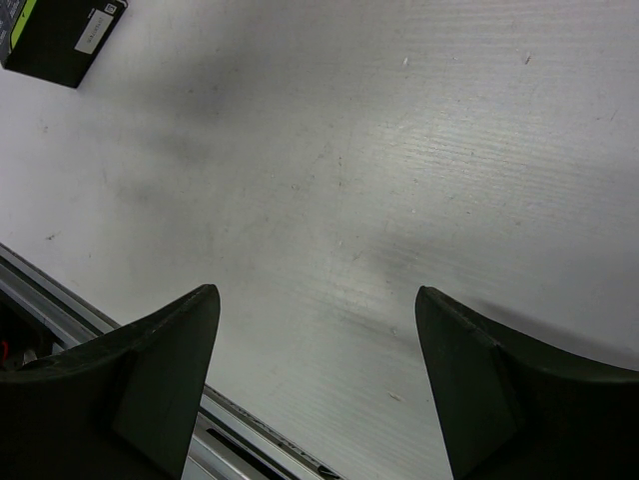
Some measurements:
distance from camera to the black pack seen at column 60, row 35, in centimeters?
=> around 30.1 cm
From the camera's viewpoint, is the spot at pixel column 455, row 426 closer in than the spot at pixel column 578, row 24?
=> yes
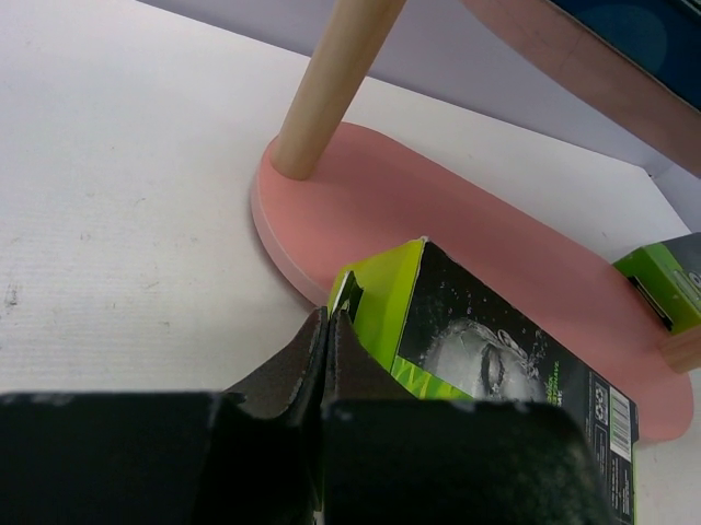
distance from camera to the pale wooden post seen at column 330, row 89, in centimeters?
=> around 22.6 cm
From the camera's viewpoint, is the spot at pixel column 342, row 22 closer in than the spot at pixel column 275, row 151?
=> yes
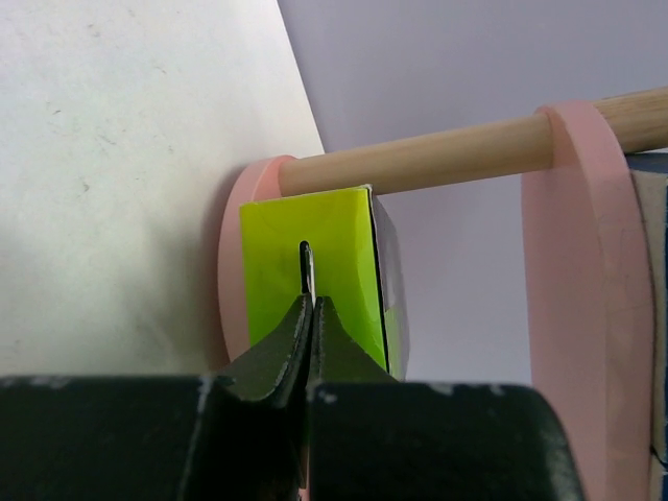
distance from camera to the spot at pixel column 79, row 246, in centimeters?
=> around 14.3 cm
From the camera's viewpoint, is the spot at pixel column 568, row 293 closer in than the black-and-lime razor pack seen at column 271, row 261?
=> no
